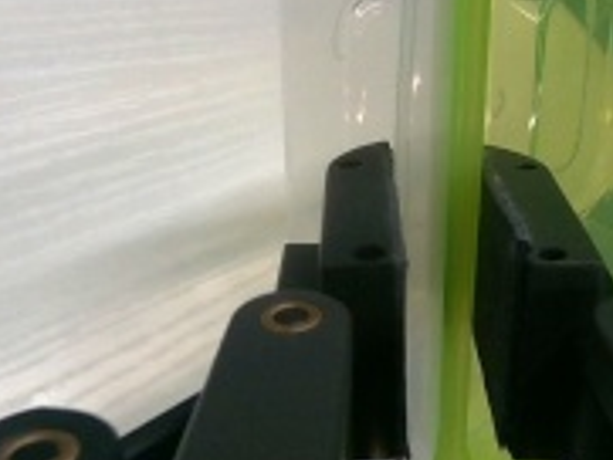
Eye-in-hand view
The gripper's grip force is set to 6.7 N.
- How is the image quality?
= Bright but soft and somewhat blurry.
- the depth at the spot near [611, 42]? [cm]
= 17.6
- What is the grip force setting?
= 6.7 N
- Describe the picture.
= A close-up shows black gripper jaws on either side of a thin upright item with clear plastic and bright green parts, against a pale, faintly streaked surface.
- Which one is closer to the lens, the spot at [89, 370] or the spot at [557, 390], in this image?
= spot at [557, 390]
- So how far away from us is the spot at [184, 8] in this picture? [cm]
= 50.1
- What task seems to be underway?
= A gripper seems to be closing on or holding the edge of a thin item with a clear plastic side and a green side.
